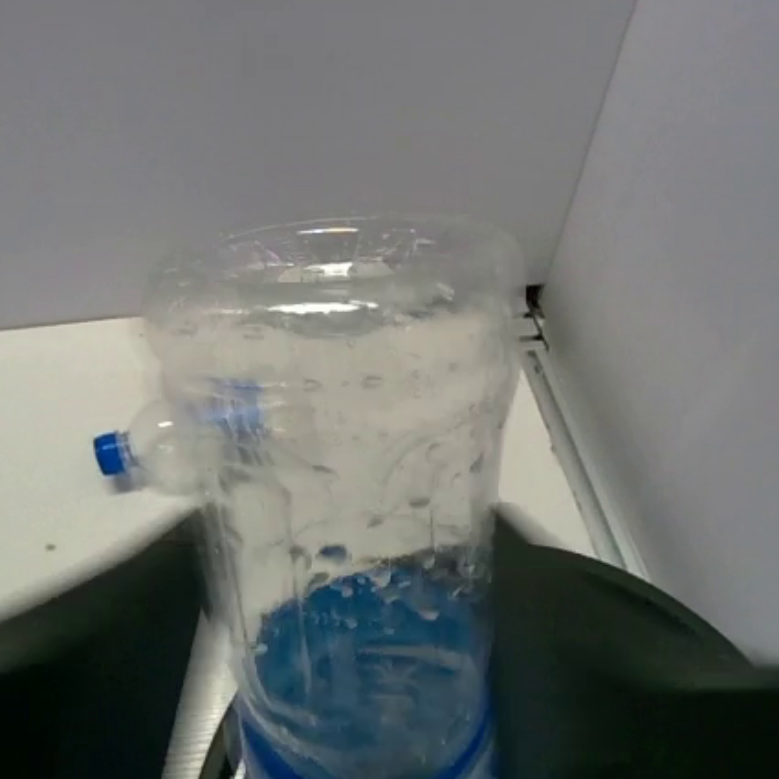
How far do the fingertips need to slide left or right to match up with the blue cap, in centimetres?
Left: 18.9 cm.

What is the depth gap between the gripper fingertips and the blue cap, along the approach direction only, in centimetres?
23.6 cm.

